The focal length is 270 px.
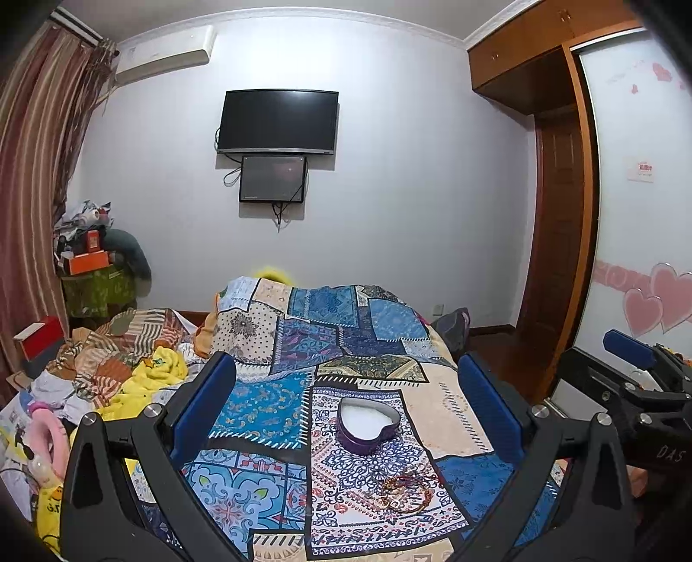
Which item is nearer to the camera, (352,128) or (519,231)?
(352,128)

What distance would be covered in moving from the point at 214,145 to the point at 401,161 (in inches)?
48.73

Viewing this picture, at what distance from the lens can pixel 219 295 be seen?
92.4 cm

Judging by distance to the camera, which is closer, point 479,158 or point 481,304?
point 479,158

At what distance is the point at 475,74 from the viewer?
1.47m

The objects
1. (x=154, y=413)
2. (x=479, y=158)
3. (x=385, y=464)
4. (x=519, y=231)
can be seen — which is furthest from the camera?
(x=519, y=231)

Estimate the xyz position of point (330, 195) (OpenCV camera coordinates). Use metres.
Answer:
(-0.102, -0.523, 1.615)

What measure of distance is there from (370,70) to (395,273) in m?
1.48

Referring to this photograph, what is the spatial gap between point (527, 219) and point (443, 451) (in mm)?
2270

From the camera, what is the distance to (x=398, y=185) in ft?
5.47

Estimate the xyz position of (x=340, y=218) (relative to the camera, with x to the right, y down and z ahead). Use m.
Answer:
(-0.038, -0.378, 1.663)

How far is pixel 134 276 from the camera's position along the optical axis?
1420 millimetres

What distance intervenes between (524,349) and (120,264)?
3068 millimetres

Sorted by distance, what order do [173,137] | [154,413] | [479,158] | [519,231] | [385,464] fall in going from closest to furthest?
1. [154,413]
2. [385,464]
3. [173,137]
4. [479,158]
5. [519,231]

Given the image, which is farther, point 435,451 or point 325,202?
point 325,202

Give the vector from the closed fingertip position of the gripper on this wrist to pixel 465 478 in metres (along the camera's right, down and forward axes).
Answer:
(0.153, 0.222, 0.112)

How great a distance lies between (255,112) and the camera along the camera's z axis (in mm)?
1332

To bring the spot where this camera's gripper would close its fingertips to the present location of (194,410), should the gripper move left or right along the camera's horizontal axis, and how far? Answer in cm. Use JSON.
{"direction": "left", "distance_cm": 5.2}

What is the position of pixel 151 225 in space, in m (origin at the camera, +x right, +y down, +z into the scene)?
(-1.336, -0.361, 1.440)

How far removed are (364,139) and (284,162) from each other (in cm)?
54.0

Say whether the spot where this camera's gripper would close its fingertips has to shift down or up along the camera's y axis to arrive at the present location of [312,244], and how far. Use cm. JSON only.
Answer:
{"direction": "up", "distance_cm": 24.9}

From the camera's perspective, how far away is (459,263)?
188.6 cm

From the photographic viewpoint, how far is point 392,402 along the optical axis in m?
0.45

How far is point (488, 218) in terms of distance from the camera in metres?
1.84

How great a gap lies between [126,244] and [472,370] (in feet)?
6.12

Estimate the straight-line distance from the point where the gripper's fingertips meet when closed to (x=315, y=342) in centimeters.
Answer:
66.2

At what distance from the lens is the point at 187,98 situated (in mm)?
1269
